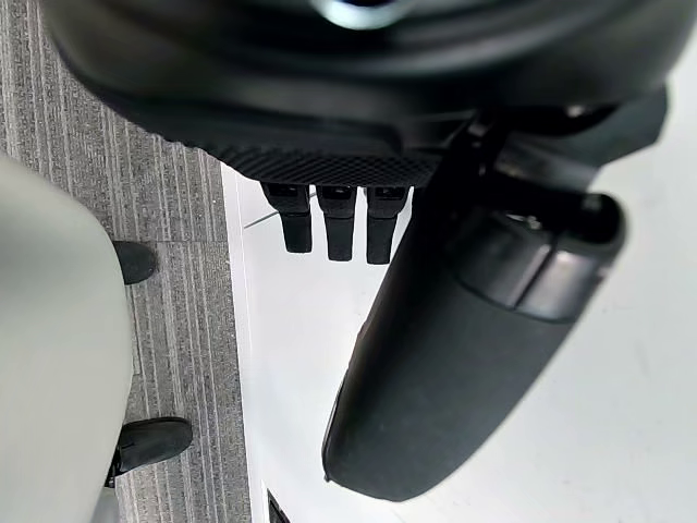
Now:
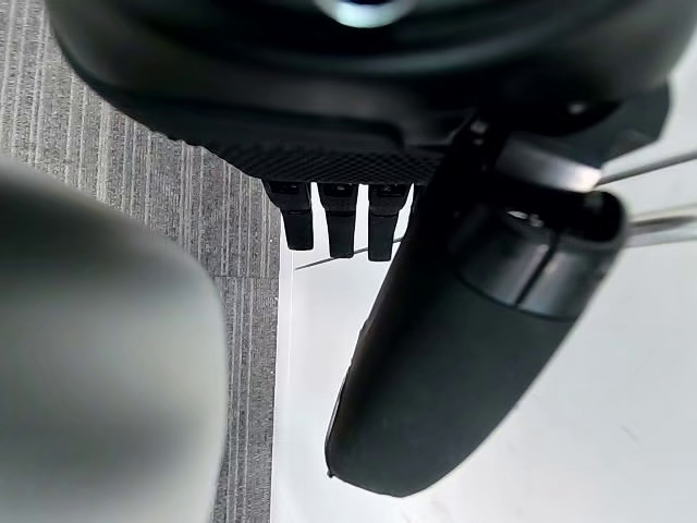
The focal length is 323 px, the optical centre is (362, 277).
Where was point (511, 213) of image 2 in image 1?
on the gripper
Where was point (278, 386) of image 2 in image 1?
[240, 347]
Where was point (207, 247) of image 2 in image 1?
[144, 212]
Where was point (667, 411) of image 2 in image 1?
hidden
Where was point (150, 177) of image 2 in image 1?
[68, 137]
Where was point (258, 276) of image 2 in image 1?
[205, 239]
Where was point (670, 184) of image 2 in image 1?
hidden
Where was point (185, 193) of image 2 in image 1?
[111, 153]
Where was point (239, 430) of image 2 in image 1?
[205, 394]
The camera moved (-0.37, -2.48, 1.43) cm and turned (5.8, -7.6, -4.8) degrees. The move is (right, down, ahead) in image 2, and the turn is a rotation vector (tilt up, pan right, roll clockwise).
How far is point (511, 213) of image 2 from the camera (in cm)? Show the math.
Match in image 1: it moves with the camera, so can't triangulate
Depth by eye ≈ 4.1 cm
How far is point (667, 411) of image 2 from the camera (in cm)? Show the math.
Match in image 1: hidden, so can't triangulate
Depth by eye ≈ 10.9 cm
